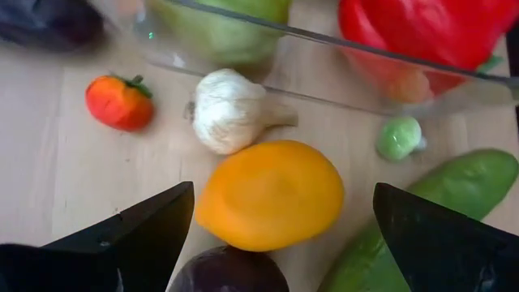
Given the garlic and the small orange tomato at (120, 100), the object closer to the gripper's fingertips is the garlic.
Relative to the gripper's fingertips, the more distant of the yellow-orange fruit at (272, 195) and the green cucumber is the green cucumber.
